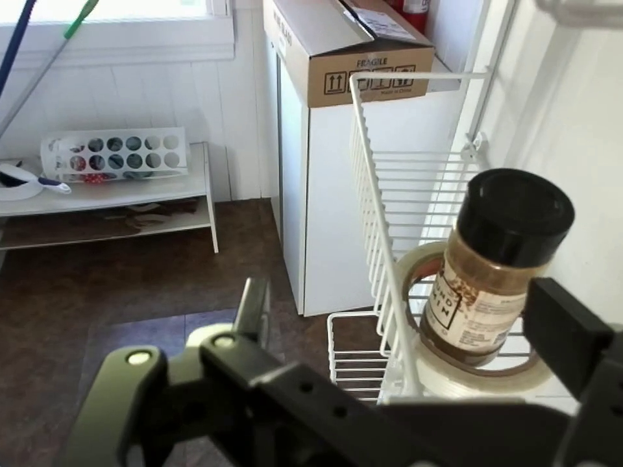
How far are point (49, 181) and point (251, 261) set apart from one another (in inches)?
26.77

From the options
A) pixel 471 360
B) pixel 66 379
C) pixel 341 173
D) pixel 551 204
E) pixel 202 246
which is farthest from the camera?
pixel 202 246

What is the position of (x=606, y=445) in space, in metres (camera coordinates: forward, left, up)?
(0.073, -0.046, -0.033)

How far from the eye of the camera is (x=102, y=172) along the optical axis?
1.46 m

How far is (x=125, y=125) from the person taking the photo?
61.48 inches

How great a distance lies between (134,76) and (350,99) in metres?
0.79

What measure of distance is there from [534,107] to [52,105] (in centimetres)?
151.1

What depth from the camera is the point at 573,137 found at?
313 mm

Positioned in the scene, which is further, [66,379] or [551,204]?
[66,379]

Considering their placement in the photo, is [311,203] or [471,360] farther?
[311,203]

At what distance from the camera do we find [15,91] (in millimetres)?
1423

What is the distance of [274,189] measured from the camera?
1.71 m

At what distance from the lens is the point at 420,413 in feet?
0.30

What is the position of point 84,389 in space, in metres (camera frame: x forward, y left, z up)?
(1.320, 0.633, -0.435)

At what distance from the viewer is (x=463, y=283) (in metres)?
0.21

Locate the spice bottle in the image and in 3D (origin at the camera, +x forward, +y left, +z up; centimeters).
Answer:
(492, 269), at (19.6, -7.5, -1.5)

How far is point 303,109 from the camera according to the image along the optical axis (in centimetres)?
101.1

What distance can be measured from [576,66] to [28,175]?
1562mm
